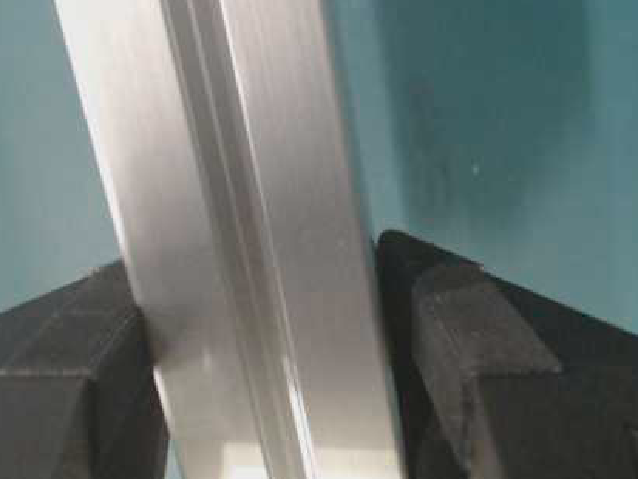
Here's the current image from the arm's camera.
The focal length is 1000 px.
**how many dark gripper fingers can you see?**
two

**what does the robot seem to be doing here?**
it seems to be gripping or reaching around a long silver metal bar, maybe a handle.

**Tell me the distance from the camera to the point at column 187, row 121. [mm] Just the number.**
119

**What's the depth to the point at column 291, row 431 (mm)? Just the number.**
136

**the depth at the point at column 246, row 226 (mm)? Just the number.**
125

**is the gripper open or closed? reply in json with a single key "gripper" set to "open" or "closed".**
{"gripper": "open"}

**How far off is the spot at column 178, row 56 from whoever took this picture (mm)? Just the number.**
117

